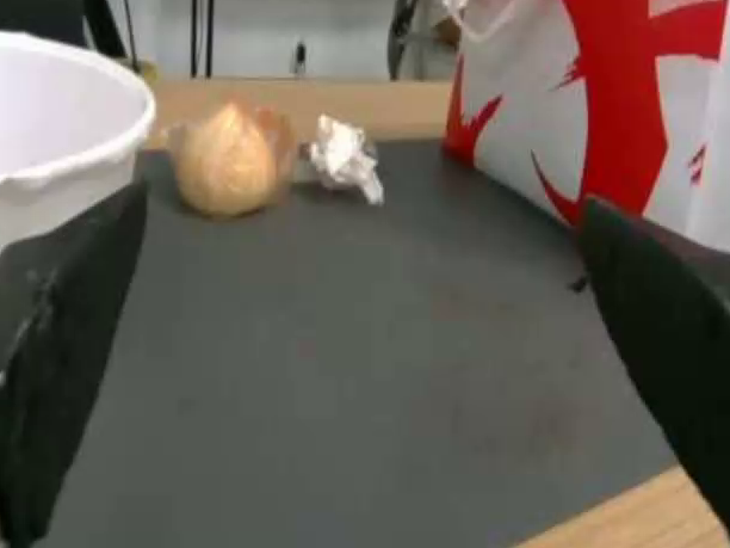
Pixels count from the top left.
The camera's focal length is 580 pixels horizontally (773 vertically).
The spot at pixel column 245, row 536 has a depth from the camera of 9 inches.
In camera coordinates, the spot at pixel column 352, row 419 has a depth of 11 inches.
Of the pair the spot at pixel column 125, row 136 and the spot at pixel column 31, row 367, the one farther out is the spot at pixel column 125, row 136.
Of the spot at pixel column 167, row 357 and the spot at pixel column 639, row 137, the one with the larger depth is the spot at pixel column 639, row 137.
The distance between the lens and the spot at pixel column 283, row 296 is 14 inches.
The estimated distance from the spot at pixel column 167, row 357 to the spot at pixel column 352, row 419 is 4 inches.
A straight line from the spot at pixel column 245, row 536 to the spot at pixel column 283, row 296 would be 6 inches long.
